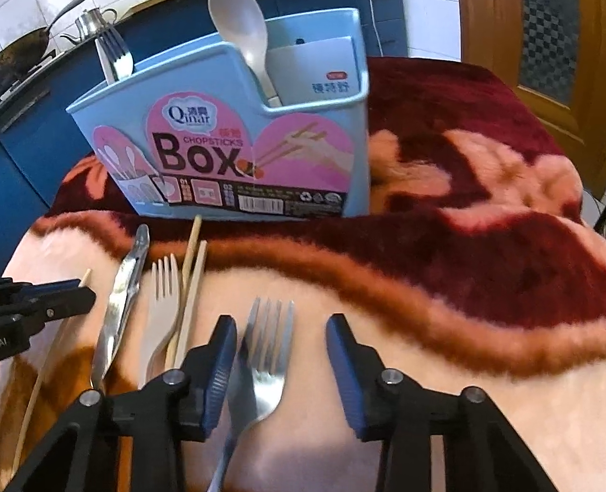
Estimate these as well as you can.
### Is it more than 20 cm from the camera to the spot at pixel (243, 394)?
no

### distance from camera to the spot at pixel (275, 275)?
14.5 cm, roughly.

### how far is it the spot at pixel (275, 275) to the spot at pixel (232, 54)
approx 10.5 cm

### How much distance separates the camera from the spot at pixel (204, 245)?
Estimated at 16.0 cm.

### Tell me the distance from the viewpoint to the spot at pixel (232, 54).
It's about 9.6 cm away.

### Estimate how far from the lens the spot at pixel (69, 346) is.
Its depth is about 13.6 cm.

